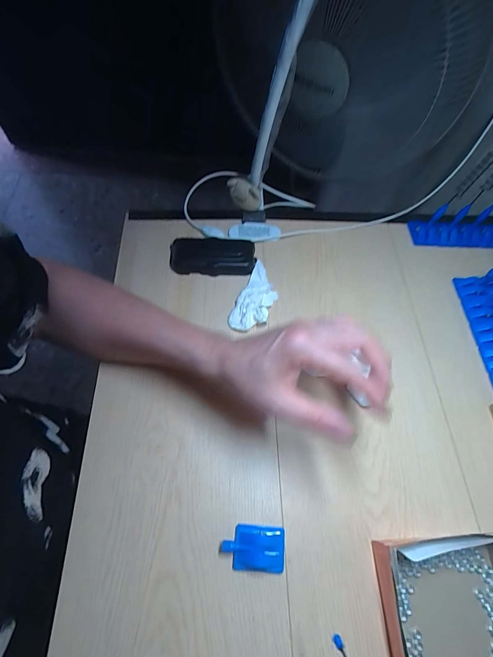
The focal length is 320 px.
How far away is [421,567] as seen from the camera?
292 mm

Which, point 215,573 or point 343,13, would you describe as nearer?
point 215,573

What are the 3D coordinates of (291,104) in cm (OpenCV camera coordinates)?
(7.8, -38.6, 54.8)

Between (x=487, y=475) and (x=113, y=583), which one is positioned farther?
(x=487, y=475)

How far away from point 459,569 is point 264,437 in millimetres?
213

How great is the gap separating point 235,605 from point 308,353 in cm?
22.6

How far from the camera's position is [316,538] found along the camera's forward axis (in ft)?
0.98

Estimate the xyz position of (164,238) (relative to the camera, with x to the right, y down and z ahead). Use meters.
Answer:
(-0.114, -0.125, 0.445)

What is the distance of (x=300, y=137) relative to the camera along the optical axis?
63.8 centimetres

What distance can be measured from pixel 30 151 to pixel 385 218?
5.545ft

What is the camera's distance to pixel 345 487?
1.039 ft

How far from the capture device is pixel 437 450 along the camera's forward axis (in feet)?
1.13

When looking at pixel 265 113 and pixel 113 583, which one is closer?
pixel 113 583

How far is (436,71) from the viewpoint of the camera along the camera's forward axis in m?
0.44

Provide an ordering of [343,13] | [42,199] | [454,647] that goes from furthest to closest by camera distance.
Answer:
[42,199]
[343,13]
[454,647]

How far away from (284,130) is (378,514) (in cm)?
65.7

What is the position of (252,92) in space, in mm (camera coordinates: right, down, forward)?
(12, -494, 666)

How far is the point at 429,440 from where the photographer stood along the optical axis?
0.35 m

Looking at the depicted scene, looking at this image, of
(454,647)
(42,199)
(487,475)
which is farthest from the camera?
(42,199)

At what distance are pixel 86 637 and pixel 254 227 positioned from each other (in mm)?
461

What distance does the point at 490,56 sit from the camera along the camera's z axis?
0.45m

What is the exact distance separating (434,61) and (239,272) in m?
0.39

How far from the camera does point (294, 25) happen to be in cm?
24.5
